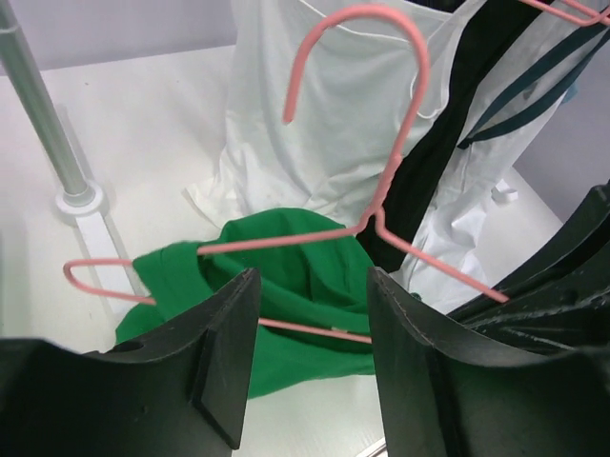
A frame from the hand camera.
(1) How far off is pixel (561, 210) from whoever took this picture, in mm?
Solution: The camera is 707 millimeters from pixel (561, 210).
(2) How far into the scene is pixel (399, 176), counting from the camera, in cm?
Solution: That's 45.2 centimeters.
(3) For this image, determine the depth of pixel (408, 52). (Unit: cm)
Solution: It's roughly 35.8 centimeters from the lens.
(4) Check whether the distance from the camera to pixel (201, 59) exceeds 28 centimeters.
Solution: Yes.
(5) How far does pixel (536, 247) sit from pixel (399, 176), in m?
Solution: It's about 0.341 meters.
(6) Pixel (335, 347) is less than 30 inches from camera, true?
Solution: Yes.
